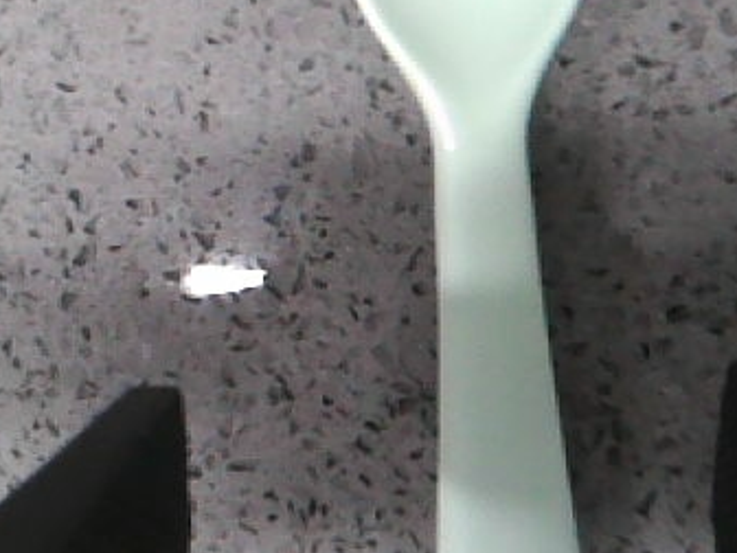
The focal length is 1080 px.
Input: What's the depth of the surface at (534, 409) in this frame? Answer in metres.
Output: Approximately 0.147 meters.
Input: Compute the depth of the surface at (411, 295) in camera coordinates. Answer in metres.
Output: Approximately 0.155 meters.
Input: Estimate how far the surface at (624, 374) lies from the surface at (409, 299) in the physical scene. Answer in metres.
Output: Approximately 0.032 meters.
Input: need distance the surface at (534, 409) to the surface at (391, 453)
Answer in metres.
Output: Approximately 0.024 meters.
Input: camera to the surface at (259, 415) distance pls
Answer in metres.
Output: Approximately 0.162 meters.
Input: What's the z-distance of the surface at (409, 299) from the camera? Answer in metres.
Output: Approximately 0.156 meters.
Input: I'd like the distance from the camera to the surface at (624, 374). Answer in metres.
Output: Approximately 0.153 meters.
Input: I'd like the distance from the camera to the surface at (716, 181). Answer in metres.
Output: Approximately 0.147 meters.
